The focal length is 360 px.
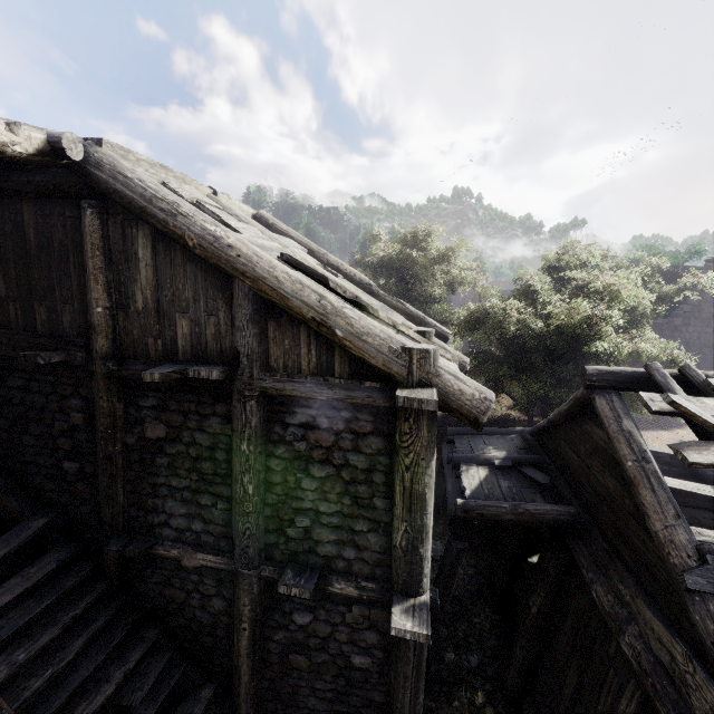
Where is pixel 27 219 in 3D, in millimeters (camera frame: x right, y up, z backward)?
(-4974, 2079, -5387)

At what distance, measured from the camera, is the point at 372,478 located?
4.98 meters

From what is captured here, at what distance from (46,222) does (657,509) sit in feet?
31.5

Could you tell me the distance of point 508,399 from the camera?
66.2ft

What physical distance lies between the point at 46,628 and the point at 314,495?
4.18 metres

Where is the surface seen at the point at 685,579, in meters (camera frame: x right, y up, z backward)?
(3.74, -2.53, -4.06)

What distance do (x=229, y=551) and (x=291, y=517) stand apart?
1.23 metres

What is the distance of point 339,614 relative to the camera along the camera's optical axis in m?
5.30

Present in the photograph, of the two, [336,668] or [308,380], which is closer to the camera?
[308,380]

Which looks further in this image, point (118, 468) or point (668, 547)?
point (118, 468)

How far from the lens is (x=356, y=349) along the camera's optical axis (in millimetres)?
4656

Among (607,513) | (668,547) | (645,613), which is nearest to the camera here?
(668,547)

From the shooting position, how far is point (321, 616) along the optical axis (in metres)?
5.35

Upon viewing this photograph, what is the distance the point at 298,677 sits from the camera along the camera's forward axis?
5.59 metres

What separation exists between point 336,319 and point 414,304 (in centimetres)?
1534

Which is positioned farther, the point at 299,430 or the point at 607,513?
the point at 607,513

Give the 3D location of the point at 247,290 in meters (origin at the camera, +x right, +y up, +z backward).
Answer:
(-1.49, 0.90, -4.86)

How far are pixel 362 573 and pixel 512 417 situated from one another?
15.0 m

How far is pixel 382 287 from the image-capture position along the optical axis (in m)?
19.7

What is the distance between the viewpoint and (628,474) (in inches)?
209

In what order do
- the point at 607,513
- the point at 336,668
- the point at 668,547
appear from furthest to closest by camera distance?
the point at 607,513 → the point at 336,668 → the point at 668,547

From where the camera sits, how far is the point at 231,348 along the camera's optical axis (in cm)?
511

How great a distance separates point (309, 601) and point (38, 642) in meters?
3.65
